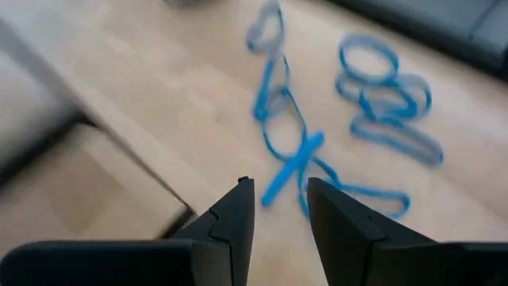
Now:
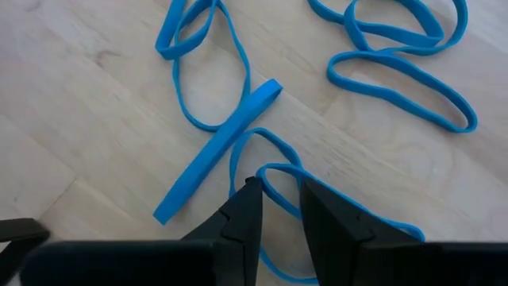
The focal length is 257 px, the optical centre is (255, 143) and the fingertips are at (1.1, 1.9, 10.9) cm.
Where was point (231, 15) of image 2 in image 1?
[295, 98]
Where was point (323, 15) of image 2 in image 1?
[346, 96]
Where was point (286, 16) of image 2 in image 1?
[324, 97]
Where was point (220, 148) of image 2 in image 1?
[293, 168]
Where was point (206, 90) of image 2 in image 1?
[282, 137]
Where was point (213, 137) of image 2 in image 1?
[289, 162]
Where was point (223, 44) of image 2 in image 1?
[290, 112]
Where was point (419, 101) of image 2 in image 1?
[408, 144]
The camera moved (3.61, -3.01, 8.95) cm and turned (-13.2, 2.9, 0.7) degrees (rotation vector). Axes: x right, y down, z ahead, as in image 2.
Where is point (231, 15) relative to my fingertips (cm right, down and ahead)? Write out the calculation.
Same point in image 1: (295, 98)
Lens distortion: small
Corrected for the turn = (295, 98) rotated by (13.2, -2.9, -0.7) degrees = (283, 33)
Disparity in x = 283 - 231 = 52 px
Pixels from centre = 283 - 255 = 28 px
Depth = (focal length * move right - pixels from centre * move ahead) / disparity = (257 * 3.61 - 28 * 8.95) / 52 = (927.77 - 250.6) / 52 = 677.17 / 52 = 13.0 cm
Right of the camera = (x - centre x) * depth / focal length = (231 - 255) * 13.0 / 257 = -1.2 cm
Down from the camera = (y - centre y) * depth / focal length = (15 - 143) * 13.0 / 257 = -6.5 cm
From the fingertips = (right, down, depth) - fingertips = (-1.2, -6.5, 13.0) - (1.1, 1.9, 10.9) = (-2.3, -8.4, 2.1) cm
Is that point where the fingertips would close? no
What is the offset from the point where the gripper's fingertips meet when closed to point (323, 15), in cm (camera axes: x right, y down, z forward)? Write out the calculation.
Same point in image 1: (346, 96)
Lens distortion: small
Corrected for the turn = (346, 96) rotated by (13.2, -2.9, -0.7) degrees = (337, 31)
Disparity in y = 31 - 15 = 16 px
Pixels from centre = 31 - 143 = -112 px
Depth = (focal length * move down - pixels from centre * move ahead) / disparity = (257 * (-3.01) - (-112) * 8.95) / 16 = (-773.57 - (-1002.4)) / 16 = 228.83 / 16 = 14.3 cm
Right of the camera = (x - centre x) * depth / focal length = (323 - 255) * 14.3 / 257 = 3.8 cm
Down from the camera = (y - centre y) * depth / focal length = (15 - 143) * 14.3 / 257 = -7.1 cm
From the fingertips = (right, down, depth) - fingertips = (3.8, -7.1, 14.3) - (1.1, 1.9, 10.9) = (2.7, -9.0, 3.4) cm
Is that point where the fingertips would close? no
